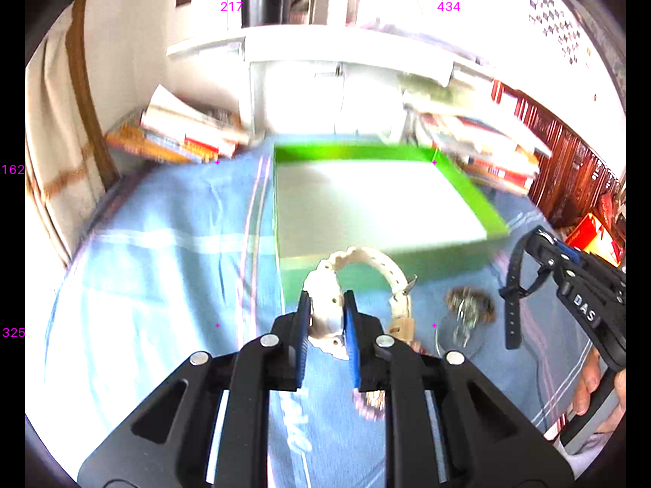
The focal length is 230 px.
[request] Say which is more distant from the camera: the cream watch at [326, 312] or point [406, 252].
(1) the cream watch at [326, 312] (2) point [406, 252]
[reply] 2
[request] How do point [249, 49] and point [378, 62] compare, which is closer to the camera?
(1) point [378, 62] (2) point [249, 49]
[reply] 2
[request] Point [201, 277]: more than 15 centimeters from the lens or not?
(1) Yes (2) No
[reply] 1
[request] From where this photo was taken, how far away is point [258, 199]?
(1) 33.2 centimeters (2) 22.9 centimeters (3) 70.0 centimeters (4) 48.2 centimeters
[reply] 1
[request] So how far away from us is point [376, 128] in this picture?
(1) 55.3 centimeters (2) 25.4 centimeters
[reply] 1
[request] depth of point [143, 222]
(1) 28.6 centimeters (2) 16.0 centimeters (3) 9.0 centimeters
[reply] 1
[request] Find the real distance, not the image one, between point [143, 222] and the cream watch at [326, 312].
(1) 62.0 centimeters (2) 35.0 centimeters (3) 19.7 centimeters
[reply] 2
